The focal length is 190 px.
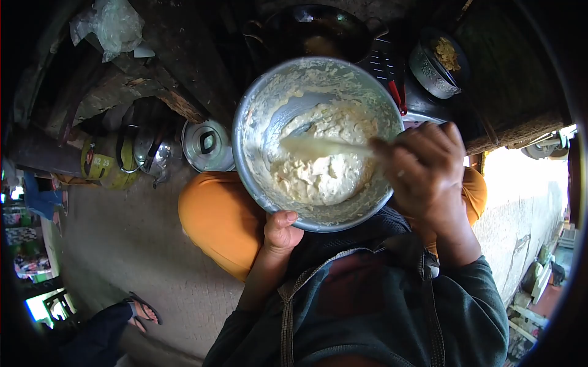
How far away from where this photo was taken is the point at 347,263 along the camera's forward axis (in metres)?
0.26

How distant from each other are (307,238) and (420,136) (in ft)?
0.73

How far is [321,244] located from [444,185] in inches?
8.50

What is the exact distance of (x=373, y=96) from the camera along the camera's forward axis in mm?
256

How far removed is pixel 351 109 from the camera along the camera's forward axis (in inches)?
11.68

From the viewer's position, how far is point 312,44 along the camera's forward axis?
42.5cm

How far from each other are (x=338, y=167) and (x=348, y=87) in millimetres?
133

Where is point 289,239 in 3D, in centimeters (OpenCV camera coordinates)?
(-0.4, 8.3, 26.3)

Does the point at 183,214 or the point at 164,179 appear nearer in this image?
the point at 183,214

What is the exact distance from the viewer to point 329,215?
0.841 feet

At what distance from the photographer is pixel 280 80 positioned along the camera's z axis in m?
0.24

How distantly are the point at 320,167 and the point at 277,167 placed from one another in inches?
2.56

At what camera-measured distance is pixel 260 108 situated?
254 mm

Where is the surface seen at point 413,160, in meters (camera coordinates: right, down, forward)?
(0.092, -0.016, 0.123)

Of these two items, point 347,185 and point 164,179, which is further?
point 164,179

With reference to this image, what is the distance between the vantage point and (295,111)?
29.6 cm

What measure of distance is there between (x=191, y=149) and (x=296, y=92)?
0.47 m

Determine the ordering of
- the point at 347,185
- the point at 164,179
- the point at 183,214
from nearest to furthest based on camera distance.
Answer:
the point at 183,214
the point at 347,185
the point at 164,179

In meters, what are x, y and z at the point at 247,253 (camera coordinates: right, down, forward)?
(-0.069, 0.110, 0.272)

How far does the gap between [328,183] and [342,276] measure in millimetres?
141

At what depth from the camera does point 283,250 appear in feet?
0.86

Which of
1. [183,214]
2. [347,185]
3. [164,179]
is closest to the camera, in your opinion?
[183,214]
